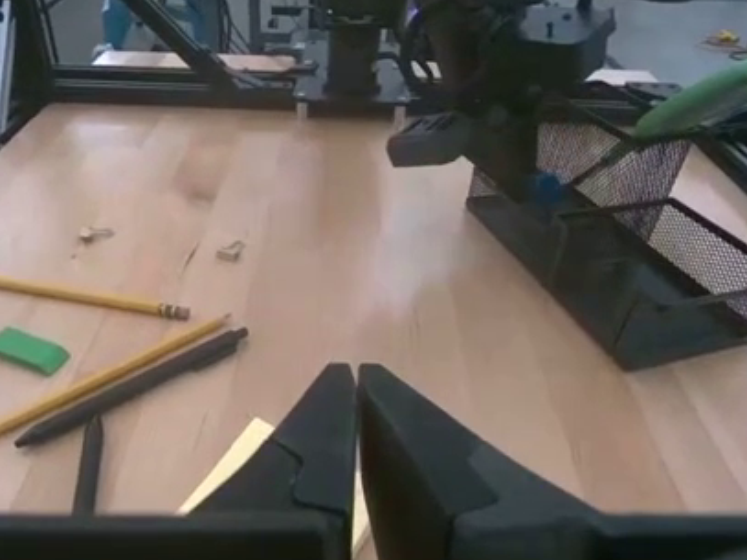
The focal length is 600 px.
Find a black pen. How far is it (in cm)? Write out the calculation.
Position in the image: (204, 355)
Edges: (15, 445), (247, 334)
Apparent size = √((247 − 15)² + (445 − 334)²) = 257 px
Physical size ≈ 14.3 cm
Depth = focal length × physical size ÷ apparent size = 600 × 14.3 ÷ 257 = 33.4 cm
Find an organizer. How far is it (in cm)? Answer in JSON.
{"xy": [665, 285], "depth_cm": 42.7}
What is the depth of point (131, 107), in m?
0.674
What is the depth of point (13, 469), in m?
0.302
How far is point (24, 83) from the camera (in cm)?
66.5
